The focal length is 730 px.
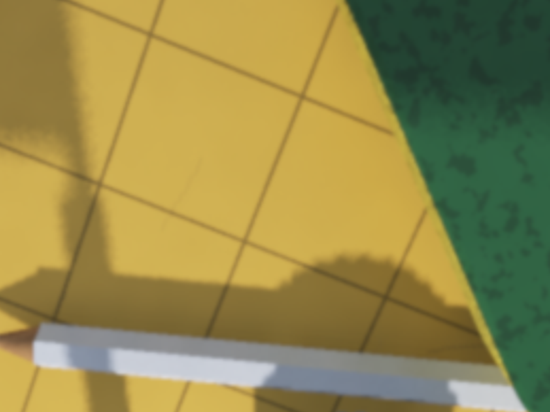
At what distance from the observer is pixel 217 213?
126 millimetres

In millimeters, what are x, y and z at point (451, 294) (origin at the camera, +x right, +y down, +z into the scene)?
(31, 15, 127)

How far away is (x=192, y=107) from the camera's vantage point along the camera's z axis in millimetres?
123

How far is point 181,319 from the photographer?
5.14 inches

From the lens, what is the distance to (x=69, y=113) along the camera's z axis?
0.12 meters

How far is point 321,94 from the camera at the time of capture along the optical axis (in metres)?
0.12

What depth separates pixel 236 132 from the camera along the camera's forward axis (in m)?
0.12

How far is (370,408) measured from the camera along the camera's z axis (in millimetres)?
132

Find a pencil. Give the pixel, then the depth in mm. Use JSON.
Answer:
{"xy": [376, 376], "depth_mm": 123}

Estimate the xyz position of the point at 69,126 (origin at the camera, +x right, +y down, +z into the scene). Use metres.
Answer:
(-0.035, -0.013, 0.125)

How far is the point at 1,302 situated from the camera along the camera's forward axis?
132 millimetres
